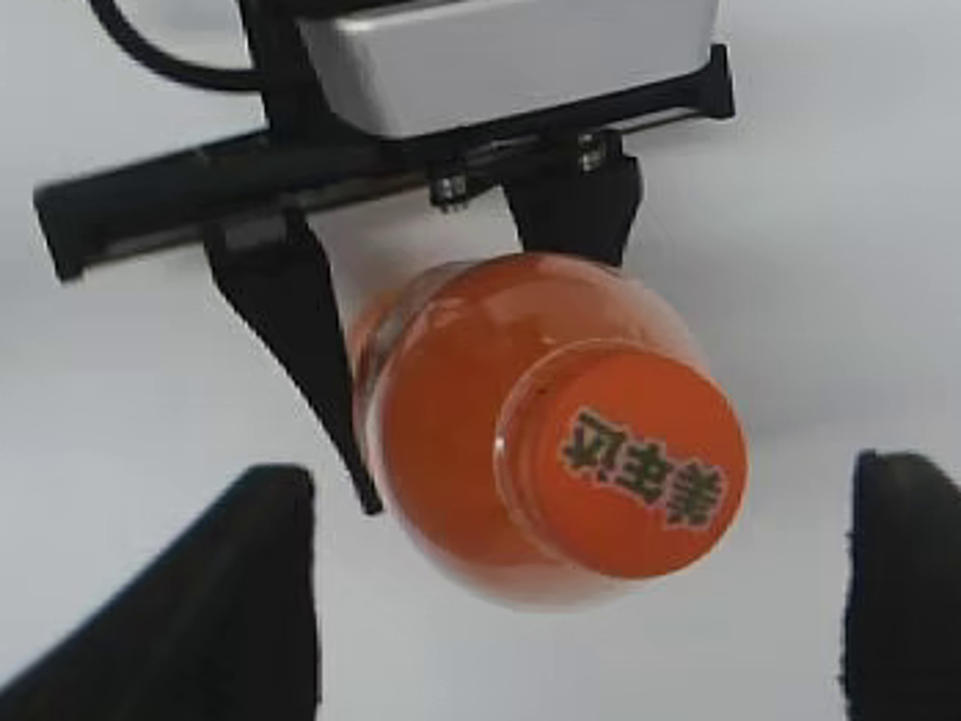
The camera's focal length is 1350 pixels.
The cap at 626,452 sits 5.3 centimetres from the gripper's fingertips.
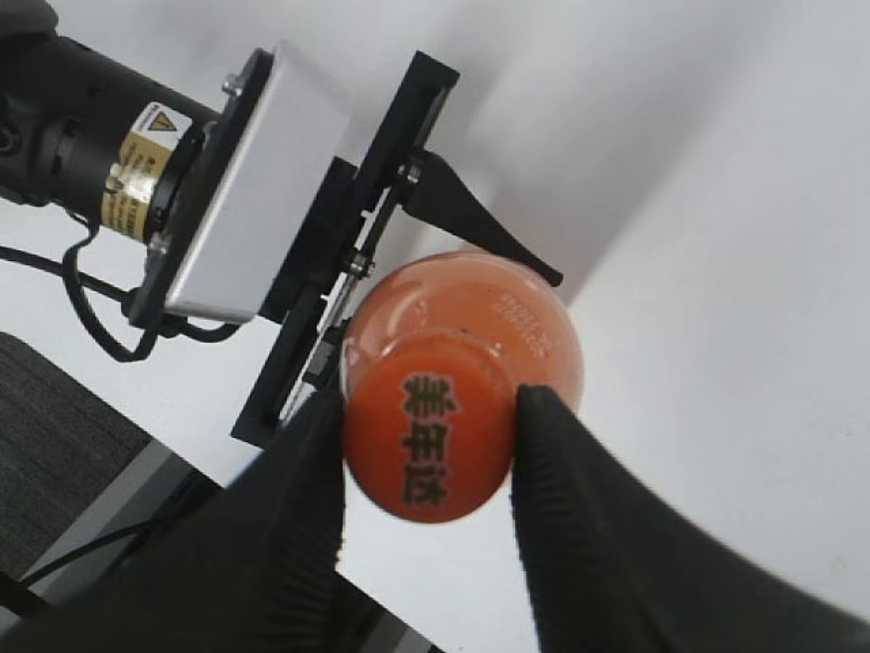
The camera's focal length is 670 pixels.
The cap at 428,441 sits 1.0 centimetres from the gripper's fingertips.
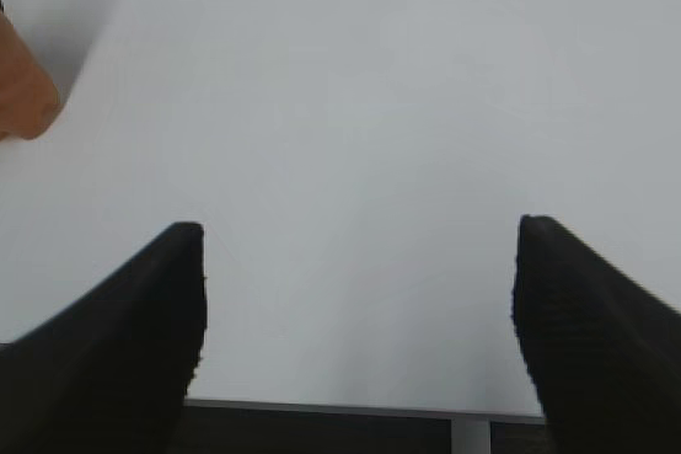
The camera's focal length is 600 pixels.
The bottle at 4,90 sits 36.3 centimetres from the gripper's fingertips.
